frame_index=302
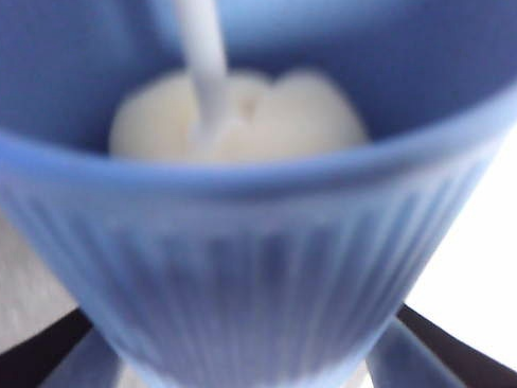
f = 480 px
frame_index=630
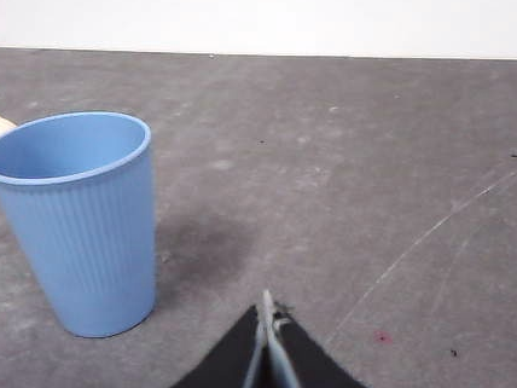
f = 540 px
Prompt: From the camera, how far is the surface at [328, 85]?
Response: It's about 64.2 centimeters away.

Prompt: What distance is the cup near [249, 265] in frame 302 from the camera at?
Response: I'd say 5.8 centimeters.

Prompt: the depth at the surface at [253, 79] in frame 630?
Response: Estimated at 67.4 centimeters.

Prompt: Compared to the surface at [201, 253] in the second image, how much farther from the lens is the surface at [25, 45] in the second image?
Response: Looks like 47.4 centimeters.

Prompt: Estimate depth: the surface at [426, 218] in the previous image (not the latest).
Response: Depth: 6.3 centimeters.

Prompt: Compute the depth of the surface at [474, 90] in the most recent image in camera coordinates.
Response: The surface at [474, 90] in the most recent image sits about 60.0 centimeters away.

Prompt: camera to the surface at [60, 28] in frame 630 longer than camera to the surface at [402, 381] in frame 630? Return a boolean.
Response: true

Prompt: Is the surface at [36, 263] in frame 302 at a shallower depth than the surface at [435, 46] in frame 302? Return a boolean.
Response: false

